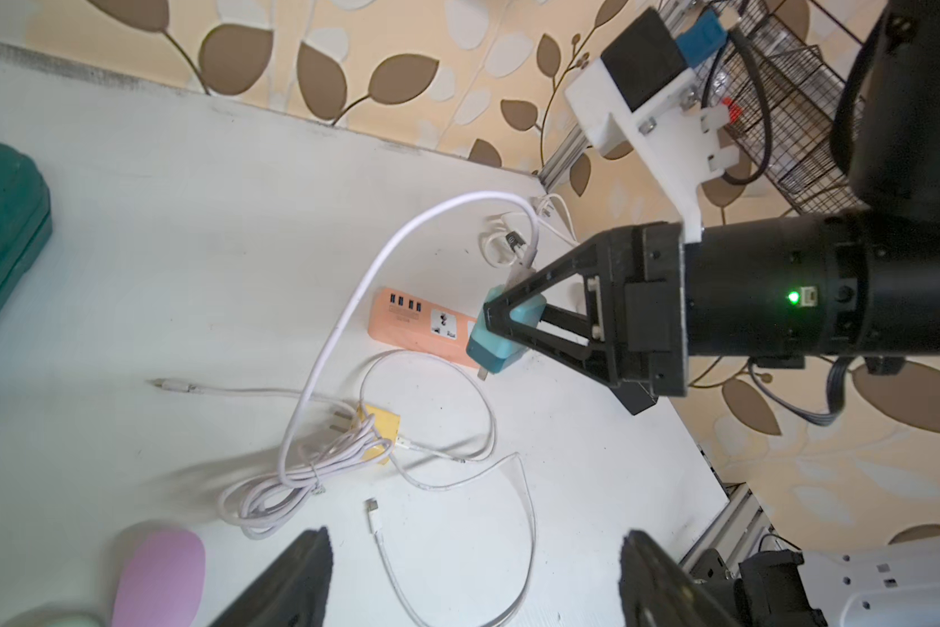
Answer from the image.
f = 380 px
1. The teal charger at pixel (491, 350): nearer than 10 cm to the end effector's fingertips? (yes/no)
No
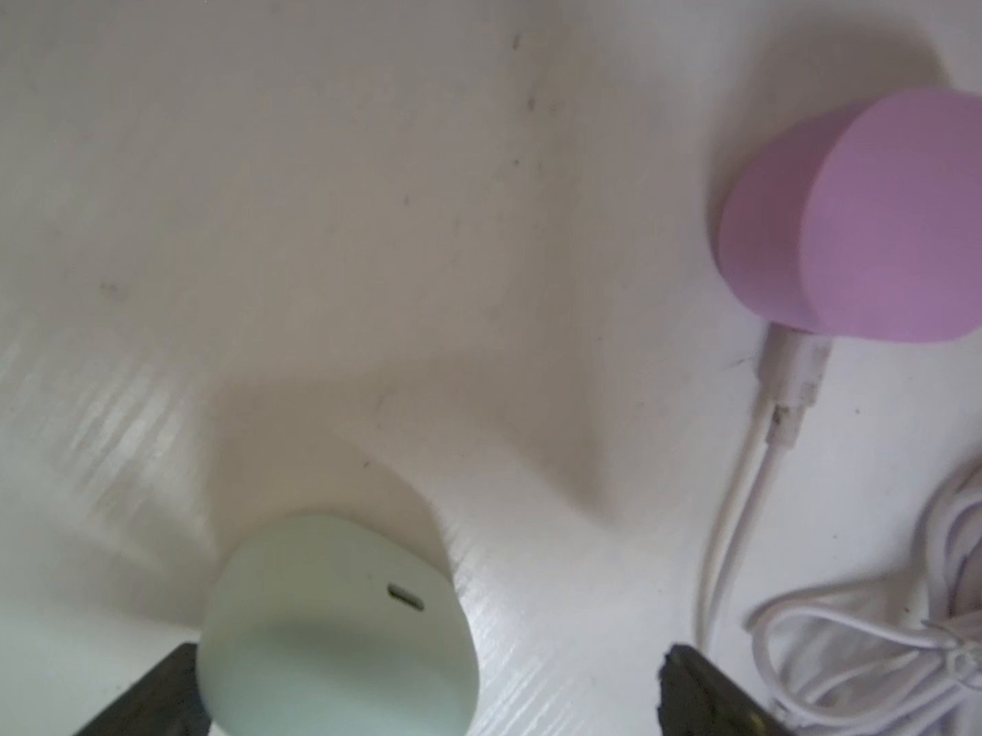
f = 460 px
2. The mint-green earbud case at pixel (335, 654): nearer than 1 cm to the end effector's fingertips? (yes/no)
No
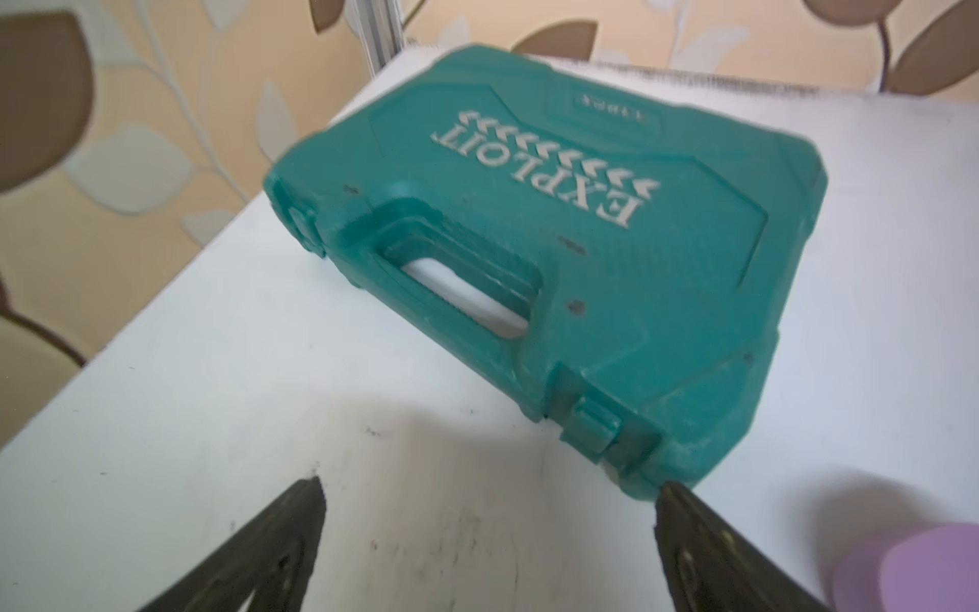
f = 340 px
3. The green tool case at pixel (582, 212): nearer than 8 cm to the end effector's fingertips? (yes/no)
No
